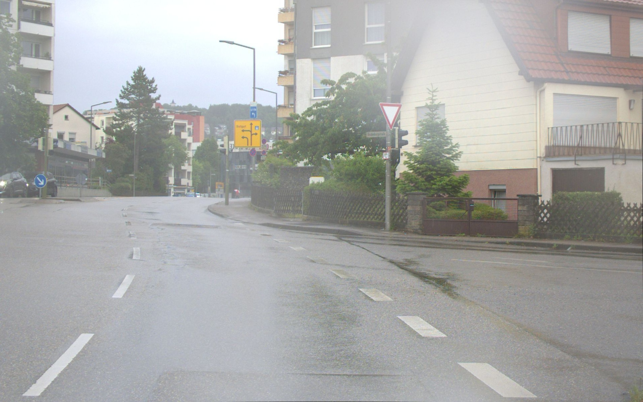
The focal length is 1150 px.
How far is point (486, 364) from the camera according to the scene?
31.8 ft

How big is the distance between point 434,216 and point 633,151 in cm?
697

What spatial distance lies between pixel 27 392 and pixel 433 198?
23.5m

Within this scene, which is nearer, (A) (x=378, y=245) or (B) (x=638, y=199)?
(A) (x=378, y=245)

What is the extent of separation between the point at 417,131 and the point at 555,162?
7.05 meters

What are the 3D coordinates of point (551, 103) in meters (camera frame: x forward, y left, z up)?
(32.66, -6.61, 2.65)

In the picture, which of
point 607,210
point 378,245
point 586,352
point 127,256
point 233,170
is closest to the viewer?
point 586,352

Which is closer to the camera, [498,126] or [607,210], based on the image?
[607,210]

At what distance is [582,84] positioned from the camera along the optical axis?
108 feet

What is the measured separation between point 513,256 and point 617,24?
48.4 feet

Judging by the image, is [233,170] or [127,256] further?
[233,170]

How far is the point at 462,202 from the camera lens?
31.9 metres

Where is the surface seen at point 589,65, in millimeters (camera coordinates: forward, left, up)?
(33531, -7897, 3803)

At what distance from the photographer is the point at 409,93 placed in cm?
3871

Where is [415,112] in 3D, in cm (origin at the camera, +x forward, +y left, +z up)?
(3864, -323, 284)

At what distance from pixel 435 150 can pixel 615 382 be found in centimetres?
2303

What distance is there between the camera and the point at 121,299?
13529 millimetres

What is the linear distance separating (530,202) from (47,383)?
2184 cm

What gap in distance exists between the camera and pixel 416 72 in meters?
38.5

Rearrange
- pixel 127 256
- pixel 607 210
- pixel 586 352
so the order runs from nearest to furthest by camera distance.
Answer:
pixel 586 352, pixel 127 256, pixel 607 210

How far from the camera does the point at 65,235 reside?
82.6 feet

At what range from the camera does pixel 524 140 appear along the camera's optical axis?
33416mm

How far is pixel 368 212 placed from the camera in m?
33.0
